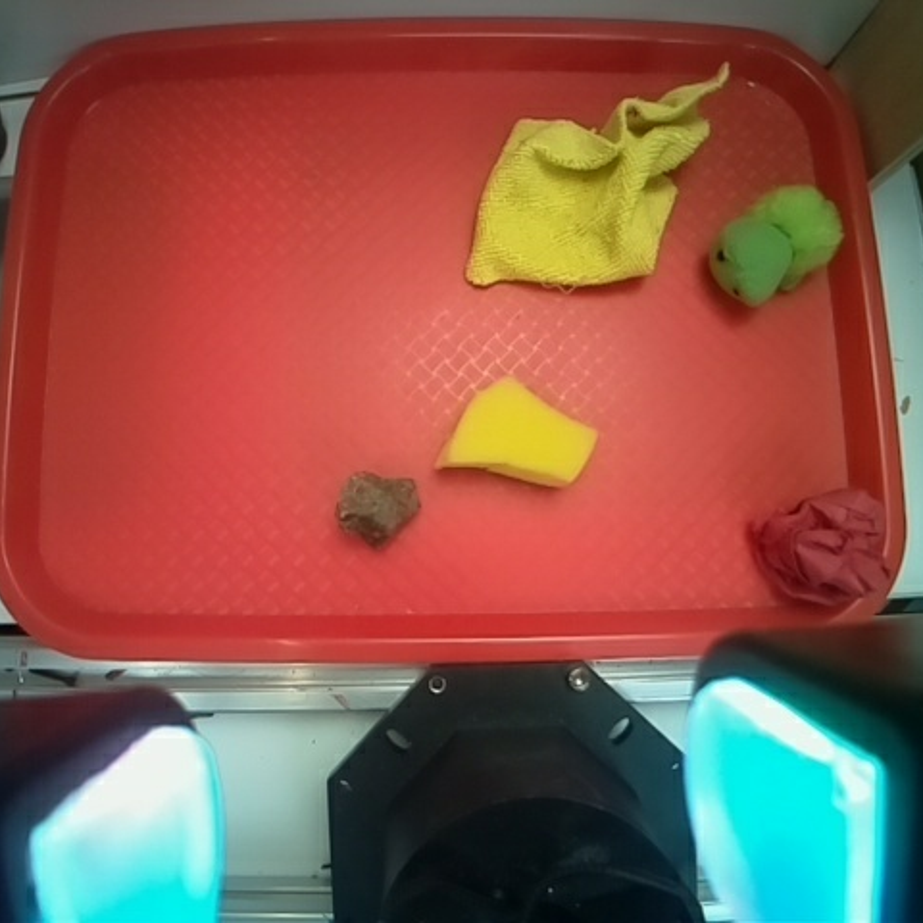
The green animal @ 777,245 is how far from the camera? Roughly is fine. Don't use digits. twenty-seven centimetres
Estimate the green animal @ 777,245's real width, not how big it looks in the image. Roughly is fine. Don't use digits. four centimetres
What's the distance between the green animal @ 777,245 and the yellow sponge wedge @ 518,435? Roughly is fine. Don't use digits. fourteen centimetres
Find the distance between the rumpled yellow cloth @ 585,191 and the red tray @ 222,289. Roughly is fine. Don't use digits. seventeen centimetres
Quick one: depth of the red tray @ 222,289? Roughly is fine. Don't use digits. twenty-nine centimetres
